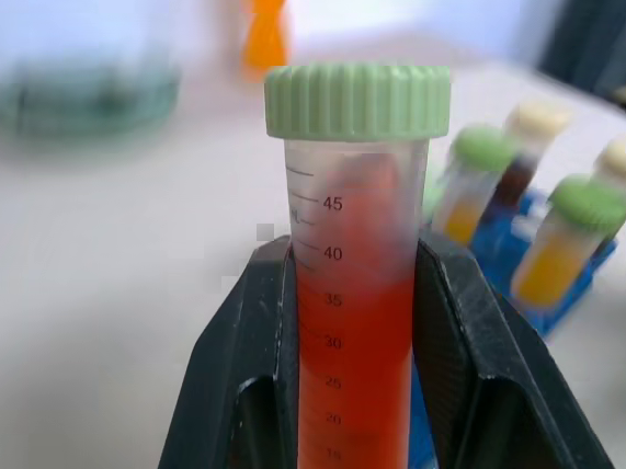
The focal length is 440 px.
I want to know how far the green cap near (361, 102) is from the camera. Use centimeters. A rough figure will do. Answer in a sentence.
Relative to the camera, the green cap near (361, 102) sits at a depth of 6 cm.
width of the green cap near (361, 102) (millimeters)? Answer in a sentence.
The green cap near (361, 102) has a width of 11 mm.
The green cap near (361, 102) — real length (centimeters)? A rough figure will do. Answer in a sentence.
In the real world, the longest dimension of the green cap near (361, 102) is about 3 cm.
